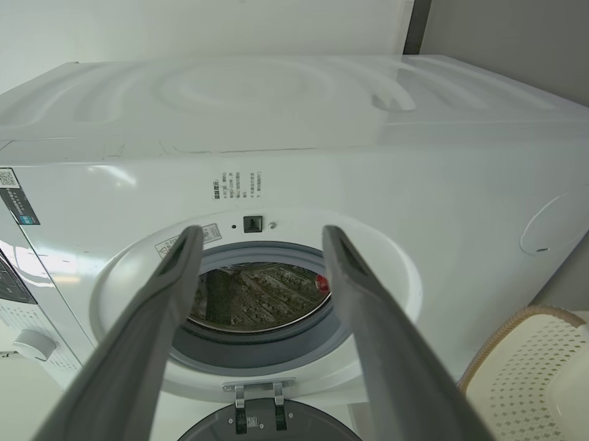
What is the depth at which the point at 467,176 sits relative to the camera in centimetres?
33.3

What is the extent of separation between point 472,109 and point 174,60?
570 millimetres

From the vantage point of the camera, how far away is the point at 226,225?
0.339 metres

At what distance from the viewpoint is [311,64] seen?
63.2 cm

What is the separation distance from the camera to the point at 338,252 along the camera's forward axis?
0.095 metres

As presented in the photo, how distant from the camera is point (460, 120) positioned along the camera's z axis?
1.183 ft

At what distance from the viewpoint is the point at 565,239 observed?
1.428ft

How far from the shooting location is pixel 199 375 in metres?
0.545

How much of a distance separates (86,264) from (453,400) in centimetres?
36.8

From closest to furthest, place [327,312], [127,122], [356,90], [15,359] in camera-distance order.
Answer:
[127,122]
[356,90]
[327,312]
[15,359]

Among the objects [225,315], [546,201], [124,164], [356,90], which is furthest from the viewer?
[225,315]

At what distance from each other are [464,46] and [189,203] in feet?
2.286

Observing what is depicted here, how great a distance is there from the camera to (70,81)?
0.451 m

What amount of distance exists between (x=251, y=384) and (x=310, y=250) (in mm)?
364

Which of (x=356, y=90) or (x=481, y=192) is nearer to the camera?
(x=481, y=192)

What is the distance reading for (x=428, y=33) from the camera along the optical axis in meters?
0.779

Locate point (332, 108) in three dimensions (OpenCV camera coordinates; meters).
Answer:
(0.046, -0.141, 0.383)

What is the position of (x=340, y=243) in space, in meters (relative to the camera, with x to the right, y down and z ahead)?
(0.014, 0.007, 0.099)

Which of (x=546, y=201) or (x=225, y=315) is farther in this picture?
(x=225, y=315)

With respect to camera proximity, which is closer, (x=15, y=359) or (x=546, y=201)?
(x=546, y=201)

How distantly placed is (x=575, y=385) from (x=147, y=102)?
0.746 m

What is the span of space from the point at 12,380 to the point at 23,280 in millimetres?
1285

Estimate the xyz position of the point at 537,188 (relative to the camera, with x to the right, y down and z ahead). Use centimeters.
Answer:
(27.2, -3.6, 36.4)
